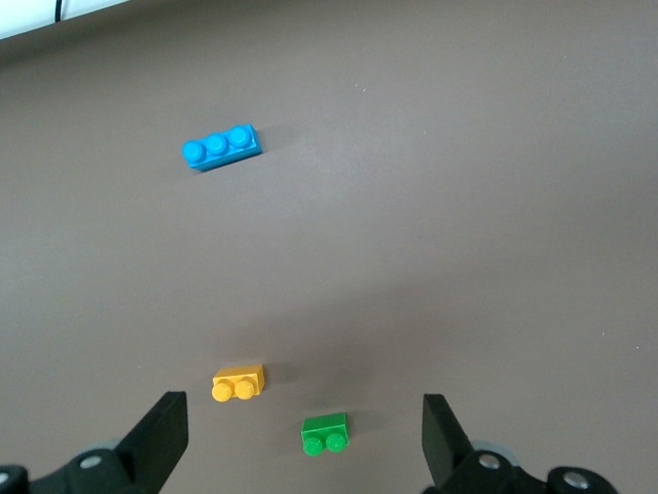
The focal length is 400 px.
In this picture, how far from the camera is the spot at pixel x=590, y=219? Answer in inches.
21.8
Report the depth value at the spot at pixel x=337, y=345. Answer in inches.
22.7
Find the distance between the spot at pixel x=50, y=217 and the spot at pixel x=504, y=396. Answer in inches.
27.9
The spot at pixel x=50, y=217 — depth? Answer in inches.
22.5
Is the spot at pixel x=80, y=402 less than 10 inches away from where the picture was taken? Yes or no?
no
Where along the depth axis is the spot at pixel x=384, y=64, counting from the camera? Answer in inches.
21.4
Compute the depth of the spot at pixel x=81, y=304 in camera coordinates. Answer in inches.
22.9
